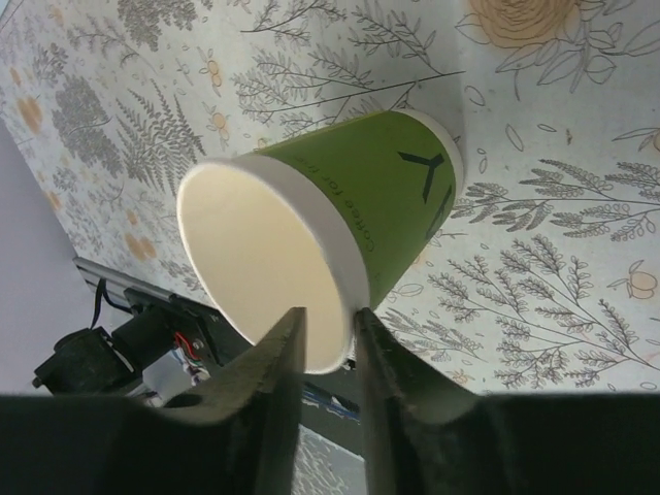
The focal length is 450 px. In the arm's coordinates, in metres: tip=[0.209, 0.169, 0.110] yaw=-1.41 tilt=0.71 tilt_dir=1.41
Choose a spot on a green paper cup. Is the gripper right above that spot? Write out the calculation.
Green paper cup: pixel (375, 197)
Where the gripper would land: (428, 220)
Offset right in the picture: about -0.004 m
Offset up in the picture: about 0.026 m
Picture right, in the arm's axes = (cos(yaw), sin(yaw)) = (cos(-1.41), sin(-1.41)) = (0.160, -0.987)
Picture up, in the arm's axes = (-sin(yaw), cos(yaw)) = (0.987, 0.160)
Move = offset right * picture right + offset up * picture up = -0.004 * (0.160, -0.987) + 0.026 * (0.987, 0.160) = (0.025, 0.008) m
Target = tip + move = (0.209, 0.169) + (0.025, 0.008) = (0.234, 0.177) m
Length of the move = sqrt(0.025^2 + 0.008^2) = 0.026 m
Lined up (within 0.02 m)? 0.026 >= 0.02, so no
